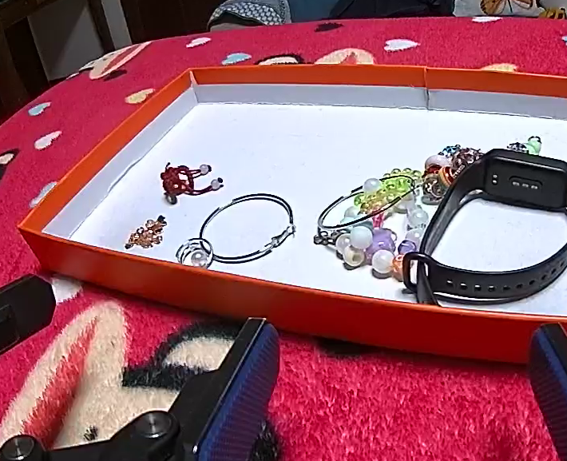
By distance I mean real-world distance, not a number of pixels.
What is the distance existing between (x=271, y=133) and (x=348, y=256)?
13.6 cm

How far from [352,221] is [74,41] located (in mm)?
2912

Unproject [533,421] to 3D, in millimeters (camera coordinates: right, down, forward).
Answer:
(78, 65, 138)

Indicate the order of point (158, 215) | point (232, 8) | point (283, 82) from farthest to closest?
point (232, 8)
point (283, 82)
point (158, 215)

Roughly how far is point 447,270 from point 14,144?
45.6 cm

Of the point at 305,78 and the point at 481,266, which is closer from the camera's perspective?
the point at 481,266

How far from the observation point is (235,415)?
91 mm

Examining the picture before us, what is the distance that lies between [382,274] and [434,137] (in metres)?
0.111

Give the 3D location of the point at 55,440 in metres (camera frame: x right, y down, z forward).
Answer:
(-0.098, 0.084, 0.173)

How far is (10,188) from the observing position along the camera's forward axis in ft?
1.209

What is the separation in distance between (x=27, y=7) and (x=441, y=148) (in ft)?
7.667

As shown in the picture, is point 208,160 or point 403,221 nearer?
point 403,221

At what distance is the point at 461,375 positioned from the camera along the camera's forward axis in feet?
0.523

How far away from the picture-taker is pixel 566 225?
197mm

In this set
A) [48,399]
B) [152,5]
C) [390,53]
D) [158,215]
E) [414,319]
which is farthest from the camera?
[152,5]

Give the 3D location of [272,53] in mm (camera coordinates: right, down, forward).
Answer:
(-15, -171, 458)

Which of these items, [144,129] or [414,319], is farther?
[144,129]

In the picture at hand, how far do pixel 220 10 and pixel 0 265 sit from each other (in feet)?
3.989

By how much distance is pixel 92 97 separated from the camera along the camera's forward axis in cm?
49.4

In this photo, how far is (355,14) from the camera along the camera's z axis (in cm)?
139.8

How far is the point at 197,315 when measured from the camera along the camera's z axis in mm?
211

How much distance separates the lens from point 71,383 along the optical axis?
19.6 cm

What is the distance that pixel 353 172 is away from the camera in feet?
0.862
